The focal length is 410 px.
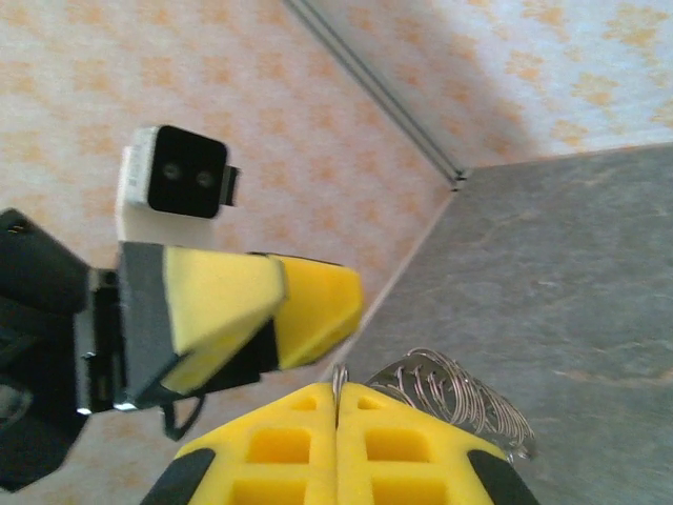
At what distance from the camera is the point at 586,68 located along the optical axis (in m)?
0.493

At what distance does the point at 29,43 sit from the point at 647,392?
0.854m

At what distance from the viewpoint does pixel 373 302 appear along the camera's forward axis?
33.40 inches

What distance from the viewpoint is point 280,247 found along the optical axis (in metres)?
0.761

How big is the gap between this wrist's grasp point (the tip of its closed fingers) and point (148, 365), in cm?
8.0

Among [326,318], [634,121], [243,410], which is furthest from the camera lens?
[243,410]

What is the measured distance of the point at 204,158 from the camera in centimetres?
20.9

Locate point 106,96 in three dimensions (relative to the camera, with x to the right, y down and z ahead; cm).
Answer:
(-36.0, -23.5, 62.6)

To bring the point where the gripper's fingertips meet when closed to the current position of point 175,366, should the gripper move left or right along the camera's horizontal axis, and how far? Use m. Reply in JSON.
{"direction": "left", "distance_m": 0.055}

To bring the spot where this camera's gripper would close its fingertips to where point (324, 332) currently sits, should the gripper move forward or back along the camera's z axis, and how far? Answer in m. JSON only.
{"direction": "forward", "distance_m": 0.086}

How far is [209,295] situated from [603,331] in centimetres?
42.0

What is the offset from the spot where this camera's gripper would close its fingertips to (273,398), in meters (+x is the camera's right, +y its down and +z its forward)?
(-0.129, 0.251, 0.693)

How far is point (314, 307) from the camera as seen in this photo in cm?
18.2

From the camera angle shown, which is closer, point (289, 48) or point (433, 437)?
point (433, 437)

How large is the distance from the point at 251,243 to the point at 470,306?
1.279ft

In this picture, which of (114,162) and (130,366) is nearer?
(130,366)

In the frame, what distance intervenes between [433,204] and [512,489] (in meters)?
0.854

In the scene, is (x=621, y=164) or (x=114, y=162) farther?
(x=114, y=162)

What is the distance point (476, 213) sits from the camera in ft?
2.303

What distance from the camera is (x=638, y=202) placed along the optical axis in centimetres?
47.5

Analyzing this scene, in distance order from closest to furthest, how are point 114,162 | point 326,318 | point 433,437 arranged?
point 433,437 < point 326,318 < point 114,162

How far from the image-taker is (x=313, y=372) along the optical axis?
2.655 ft

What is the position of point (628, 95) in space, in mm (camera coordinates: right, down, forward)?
(344, -184, 486)

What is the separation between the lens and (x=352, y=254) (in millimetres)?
821

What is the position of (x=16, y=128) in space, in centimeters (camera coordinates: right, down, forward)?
(-46.9, -17.4, 58.8)

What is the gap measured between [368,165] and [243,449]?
77.5 centimetres

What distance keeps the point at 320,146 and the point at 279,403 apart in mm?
724
